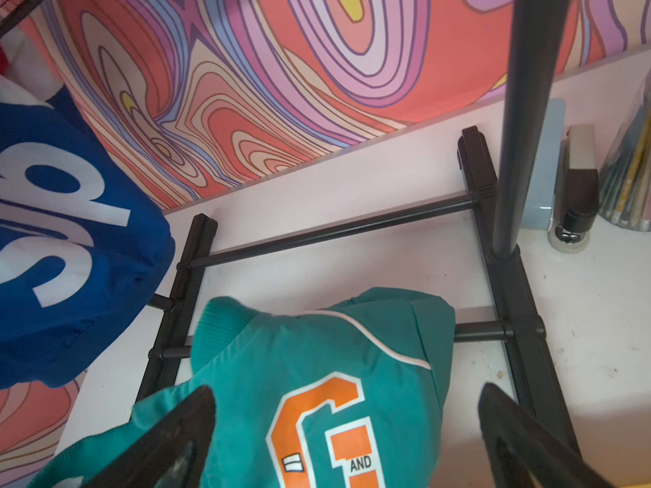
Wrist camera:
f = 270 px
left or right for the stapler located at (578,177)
right
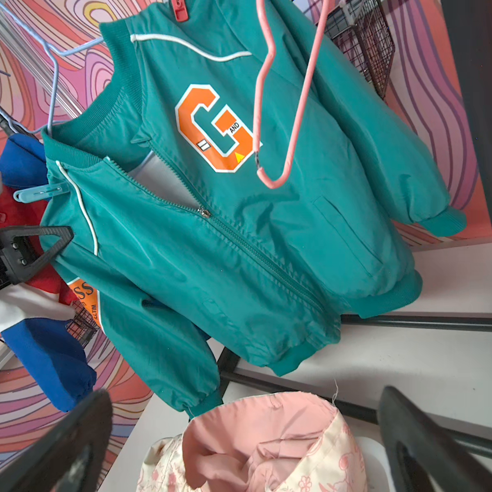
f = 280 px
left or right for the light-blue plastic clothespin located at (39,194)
left
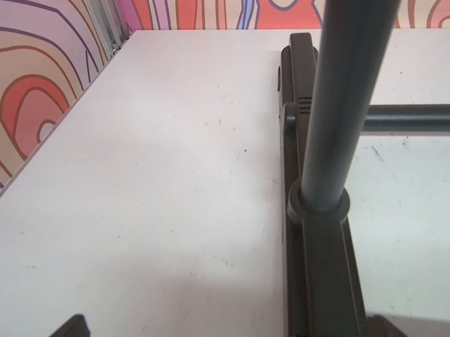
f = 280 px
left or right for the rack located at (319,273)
right
